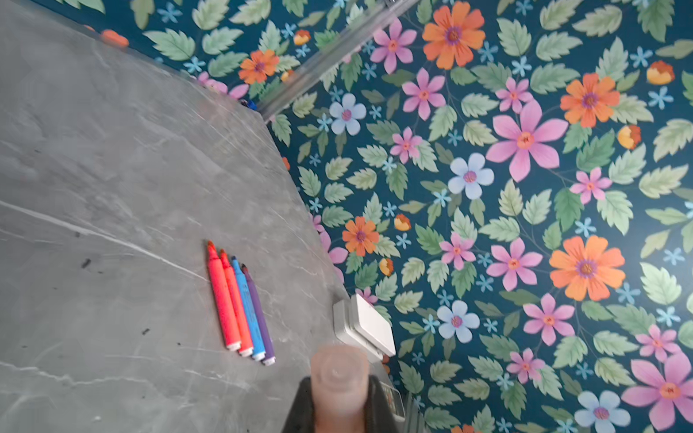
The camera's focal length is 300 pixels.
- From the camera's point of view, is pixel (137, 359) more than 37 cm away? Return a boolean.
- False
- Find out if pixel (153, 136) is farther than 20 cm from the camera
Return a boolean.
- True
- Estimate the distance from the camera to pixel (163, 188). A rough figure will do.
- 35 cm.
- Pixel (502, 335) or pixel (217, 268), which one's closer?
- Pixel (217, 268).
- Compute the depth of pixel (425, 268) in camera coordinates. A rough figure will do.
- 67 cm.
